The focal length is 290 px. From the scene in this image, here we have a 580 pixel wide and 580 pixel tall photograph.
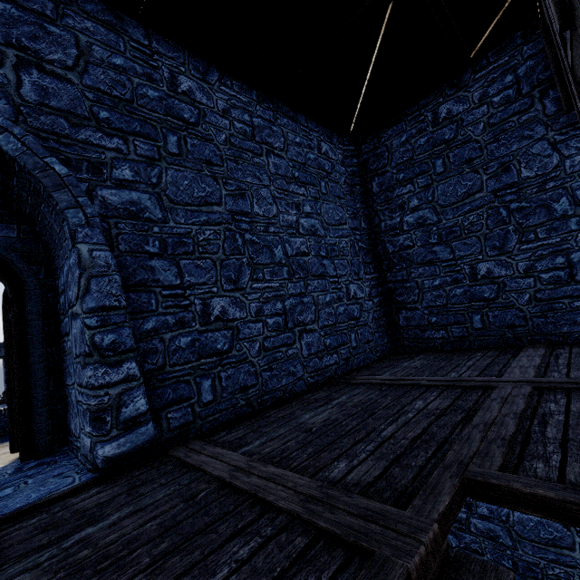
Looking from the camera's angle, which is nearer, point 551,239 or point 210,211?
point 210,211

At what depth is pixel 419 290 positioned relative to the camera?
7094 millimetres

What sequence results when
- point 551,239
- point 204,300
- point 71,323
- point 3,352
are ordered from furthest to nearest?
point 3,352 > point 551,239 > point 204,300 > point 71,323

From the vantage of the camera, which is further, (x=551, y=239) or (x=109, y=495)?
(x=551, y=239)

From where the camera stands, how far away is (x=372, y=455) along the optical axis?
8.02 ft

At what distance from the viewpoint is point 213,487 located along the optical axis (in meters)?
2.37

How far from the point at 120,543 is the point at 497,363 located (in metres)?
5.25

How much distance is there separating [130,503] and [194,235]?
123 inches

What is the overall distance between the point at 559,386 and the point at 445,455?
2003 mm

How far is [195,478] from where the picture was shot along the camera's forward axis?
8.46ft

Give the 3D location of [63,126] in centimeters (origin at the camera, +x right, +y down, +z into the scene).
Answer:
(-259, -187, 332)

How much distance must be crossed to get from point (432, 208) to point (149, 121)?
5.99 m

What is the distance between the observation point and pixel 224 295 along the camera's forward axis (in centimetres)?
432

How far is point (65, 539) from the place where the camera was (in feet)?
6.57

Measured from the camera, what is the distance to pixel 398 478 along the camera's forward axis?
6.73 ft

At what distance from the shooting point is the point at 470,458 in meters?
2.10

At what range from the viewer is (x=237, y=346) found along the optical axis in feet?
14.1

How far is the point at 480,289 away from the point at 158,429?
6.48 meters

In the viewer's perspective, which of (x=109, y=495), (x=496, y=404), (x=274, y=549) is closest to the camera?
(x=274, y=549)

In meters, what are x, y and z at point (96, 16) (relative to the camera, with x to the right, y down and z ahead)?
(-2.56, -3.61, 3.83)

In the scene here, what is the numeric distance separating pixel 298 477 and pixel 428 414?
5.48 ft

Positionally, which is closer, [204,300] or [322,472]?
[322,472]

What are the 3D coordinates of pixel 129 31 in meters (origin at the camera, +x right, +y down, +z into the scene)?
(-2.28, -3.67, 4.12)
